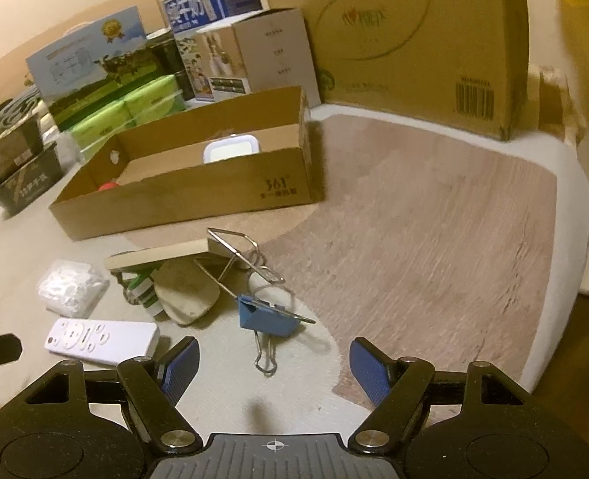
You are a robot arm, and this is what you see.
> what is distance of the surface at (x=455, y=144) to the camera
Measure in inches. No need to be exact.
roughly 15 in
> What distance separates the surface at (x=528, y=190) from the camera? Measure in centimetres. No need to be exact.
roughly 29 cm
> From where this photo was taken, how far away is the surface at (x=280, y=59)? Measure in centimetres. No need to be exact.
roughly 46 cm
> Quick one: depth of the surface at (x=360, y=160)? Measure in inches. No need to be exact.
roughly 15 in
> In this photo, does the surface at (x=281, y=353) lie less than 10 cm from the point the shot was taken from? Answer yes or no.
no
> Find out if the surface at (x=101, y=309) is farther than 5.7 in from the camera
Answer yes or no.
yes
